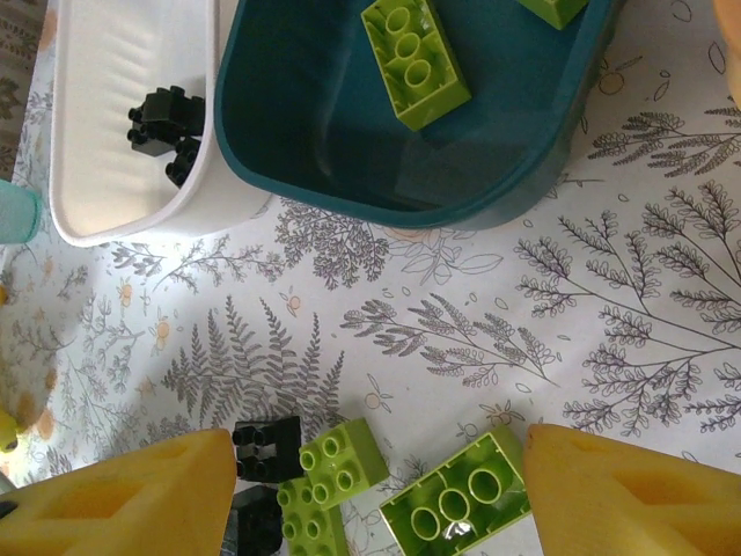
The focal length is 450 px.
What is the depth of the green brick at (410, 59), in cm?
21.0
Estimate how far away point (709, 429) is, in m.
0.157
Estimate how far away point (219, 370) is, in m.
0.290
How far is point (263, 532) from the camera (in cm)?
23.7
